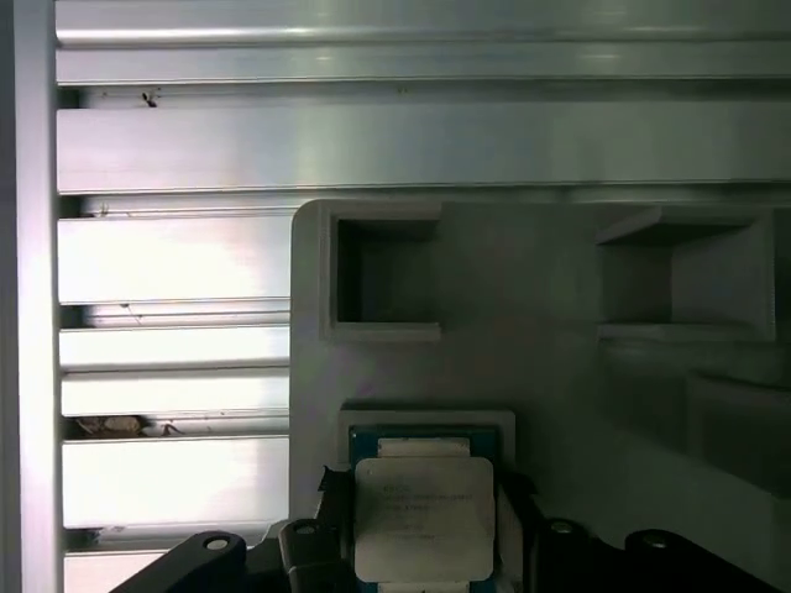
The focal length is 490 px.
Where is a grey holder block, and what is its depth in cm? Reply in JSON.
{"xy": [687, 272], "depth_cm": 16.4}
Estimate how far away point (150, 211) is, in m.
0.177
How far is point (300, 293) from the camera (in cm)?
17.1
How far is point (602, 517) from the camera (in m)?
0.172
